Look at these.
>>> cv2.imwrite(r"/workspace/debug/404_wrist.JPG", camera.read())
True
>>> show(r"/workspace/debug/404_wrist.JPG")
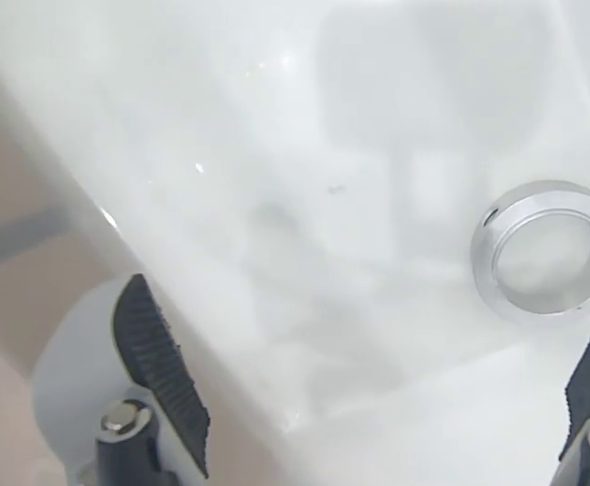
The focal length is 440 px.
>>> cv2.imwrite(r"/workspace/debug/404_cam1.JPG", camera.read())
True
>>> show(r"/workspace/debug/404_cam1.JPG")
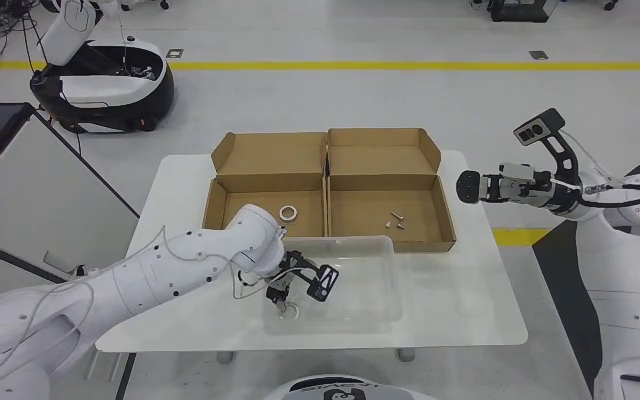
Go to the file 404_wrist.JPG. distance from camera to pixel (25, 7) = 168 mm.
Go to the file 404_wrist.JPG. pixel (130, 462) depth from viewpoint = 74 mm.
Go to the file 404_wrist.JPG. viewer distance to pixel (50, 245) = 173 mm.
